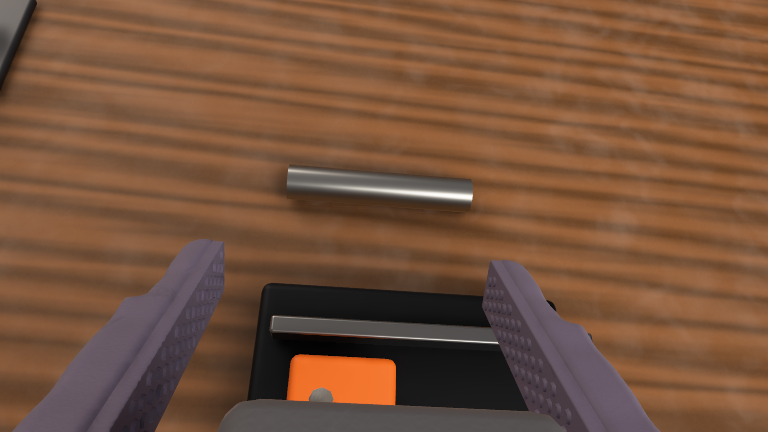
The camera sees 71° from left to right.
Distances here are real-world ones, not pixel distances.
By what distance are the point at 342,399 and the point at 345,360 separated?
18 millimetres

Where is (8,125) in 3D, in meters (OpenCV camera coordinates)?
(-0.273, -0.066, 0.391)

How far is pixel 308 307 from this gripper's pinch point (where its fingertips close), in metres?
0.152

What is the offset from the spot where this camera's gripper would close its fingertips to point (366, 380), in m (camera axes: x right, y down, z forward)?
(0.000, 0.058, 0.081)

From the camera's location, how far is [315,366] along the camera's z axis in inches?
9.81

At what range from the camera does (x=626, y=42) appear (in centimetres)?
49.3

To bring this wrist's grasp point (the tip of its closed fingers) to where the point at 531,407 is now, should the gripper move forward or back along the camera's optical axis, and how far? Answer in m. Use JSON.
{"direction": "back", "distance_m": 0.043}

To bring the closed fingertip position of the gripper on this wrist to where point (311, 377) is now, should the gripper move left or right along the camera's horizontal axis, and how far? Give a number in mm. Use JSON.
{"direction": "left", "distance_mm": 25}

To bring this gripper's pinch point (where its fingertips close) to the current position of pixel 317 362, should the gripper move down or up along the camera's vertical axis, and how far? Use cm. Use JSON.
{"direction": "down", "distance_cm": 5.0}

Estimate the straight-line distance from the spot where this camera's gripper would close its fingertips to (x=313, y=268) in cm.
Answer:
20.6

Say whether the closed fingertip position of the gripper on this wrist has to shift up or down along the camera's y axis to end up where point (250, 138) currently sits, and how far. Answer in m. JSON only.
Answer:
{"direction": "up", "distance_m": 0.077}

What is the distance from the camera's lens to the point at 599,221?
409 millimetres

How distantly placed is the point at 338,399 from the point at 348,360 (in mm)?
18

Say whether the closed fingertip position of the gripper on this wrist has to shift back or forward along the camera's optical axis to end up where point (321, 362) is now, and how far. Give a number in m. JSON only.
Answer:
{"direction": "forward", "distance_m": 0.083}

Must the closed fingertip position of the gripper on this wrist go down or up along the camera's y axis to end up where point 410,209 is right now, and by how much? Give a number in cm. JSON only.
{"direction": "up", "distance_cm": 2.3}

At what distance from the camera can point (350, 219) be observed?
388 millimetres

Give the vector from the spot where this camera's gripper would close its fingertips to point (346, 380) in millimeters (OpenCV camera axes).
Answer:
(-9, 58, 80)

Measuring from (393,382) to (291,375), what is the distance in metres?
0.047

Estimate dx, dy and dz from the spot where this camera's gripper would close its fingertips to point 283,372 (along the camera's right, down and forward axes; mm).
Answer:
(-47, 67, 127)

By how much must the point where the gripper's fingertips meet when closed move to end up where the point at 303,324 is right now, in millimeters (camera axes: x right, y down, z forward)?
(-35, 40, 121)
